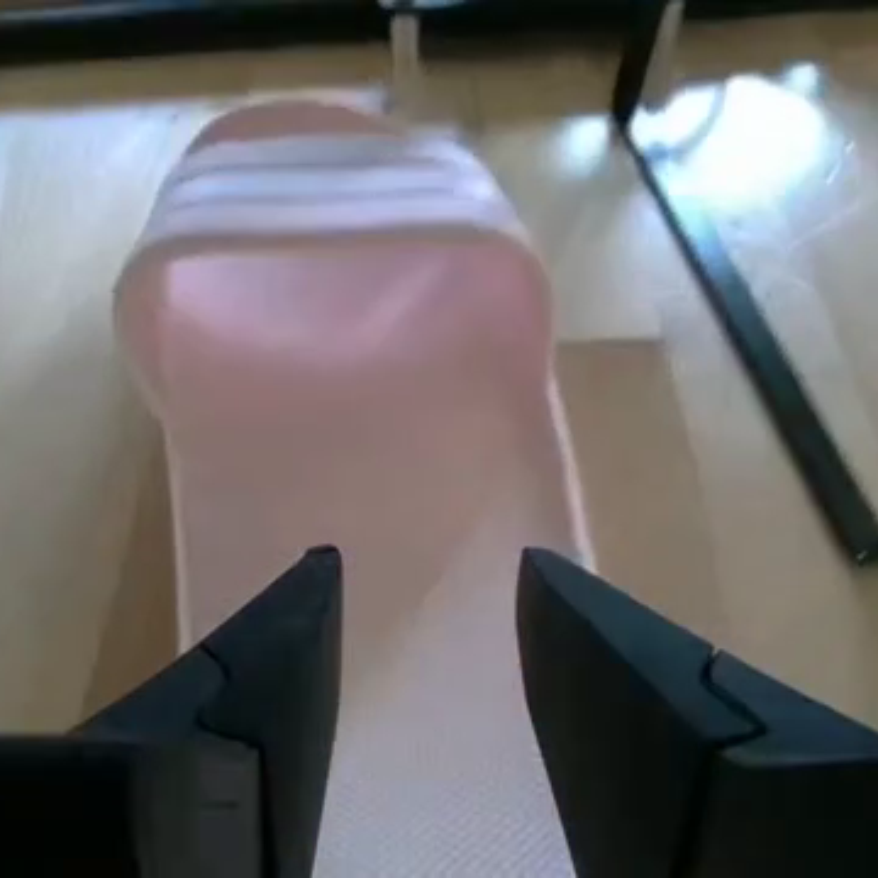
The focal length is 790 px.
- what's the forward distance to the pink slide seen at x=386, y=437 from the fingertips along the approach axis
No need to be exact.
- Something like 0.10 metres.
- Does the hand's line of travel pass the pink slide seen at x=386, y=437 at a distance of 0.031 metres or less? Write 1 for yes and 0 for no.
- 1
